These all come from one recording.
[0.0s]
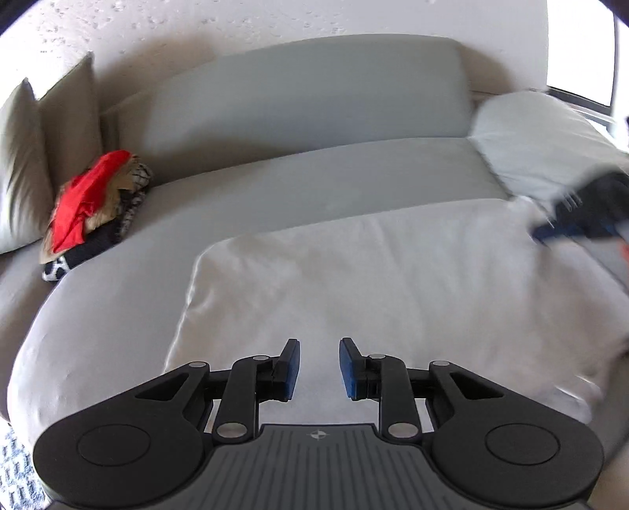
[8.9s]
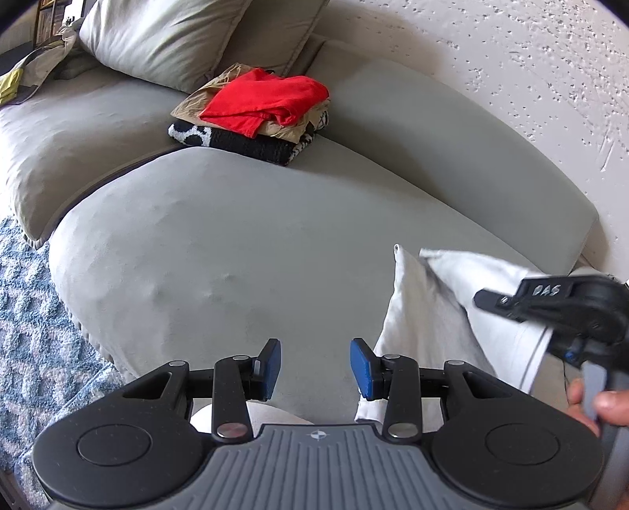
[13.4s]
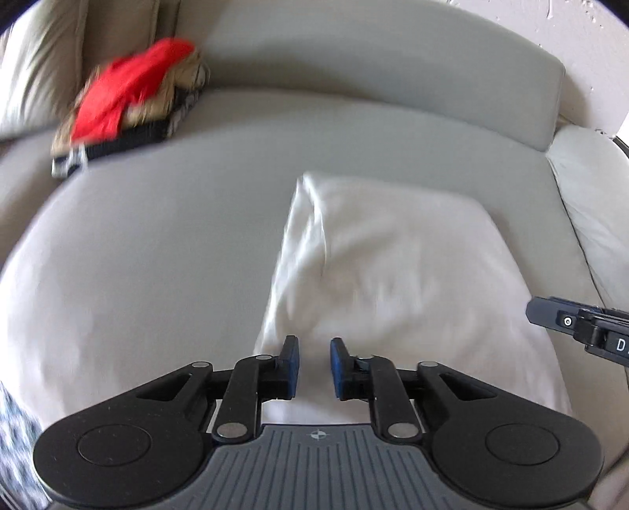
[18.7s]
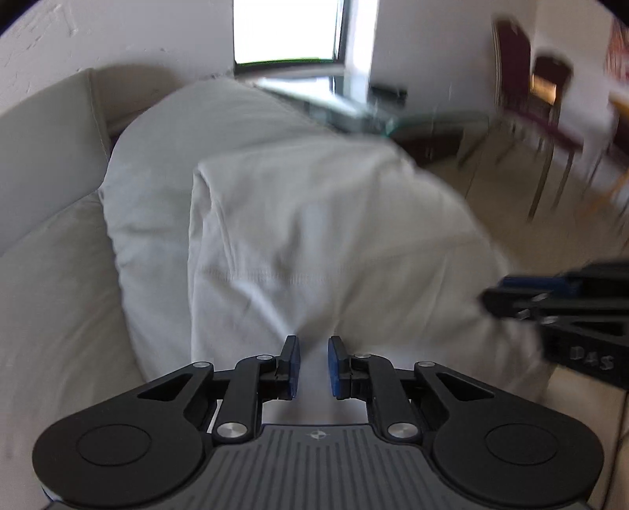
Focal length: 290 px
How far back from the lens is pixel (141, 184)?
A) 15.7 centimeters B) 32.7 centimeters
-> B
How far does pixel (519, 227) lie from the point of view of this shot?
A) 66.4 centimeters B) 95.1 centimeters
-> B
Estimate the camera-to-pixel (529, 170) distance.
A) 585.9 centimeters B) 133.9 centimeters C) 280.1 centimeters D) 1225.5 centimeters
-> B
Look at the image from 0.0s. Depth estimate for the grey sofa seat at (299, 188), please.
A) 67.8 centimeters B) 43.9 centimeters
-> B
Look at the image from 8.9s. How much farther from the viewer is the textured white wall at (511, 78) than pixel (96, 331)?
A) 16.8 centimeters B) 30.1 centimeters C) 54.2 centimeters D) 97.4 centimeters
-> B
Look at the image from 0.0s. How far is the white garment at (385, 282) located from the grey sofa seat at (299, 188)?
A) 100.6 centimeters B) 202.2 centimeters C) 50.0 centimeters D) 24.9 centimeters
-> D
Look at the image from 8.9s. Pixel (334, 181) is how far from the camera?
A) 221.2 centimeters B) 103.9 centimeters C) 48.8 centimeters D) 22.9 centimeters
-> C
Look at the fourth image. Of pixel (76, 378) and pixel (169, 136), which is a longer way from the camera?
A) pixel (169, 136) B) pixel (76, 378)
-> A
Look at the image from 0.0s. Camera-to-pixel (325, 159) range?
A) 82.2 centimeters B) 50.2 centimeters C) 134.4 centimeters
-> B
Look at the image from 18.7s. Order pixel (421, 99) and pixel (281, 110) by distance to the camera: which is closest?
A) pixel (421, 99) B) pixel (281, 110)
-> B
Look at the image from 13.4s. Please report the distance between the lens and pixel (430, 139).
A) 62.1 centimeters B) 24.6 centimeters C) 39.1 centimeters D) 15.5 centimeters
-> C
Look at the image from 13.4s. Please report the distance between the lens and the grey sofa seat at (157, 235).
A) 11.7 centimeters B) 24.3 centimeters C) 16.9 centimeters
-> B
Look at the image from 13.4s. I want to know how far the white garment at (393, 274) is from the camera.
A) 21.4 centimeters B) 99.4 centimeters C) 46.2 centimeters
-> A
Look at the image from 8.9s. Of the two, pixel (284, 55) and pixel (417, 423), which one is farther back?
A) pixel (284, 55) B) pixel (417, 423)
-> A
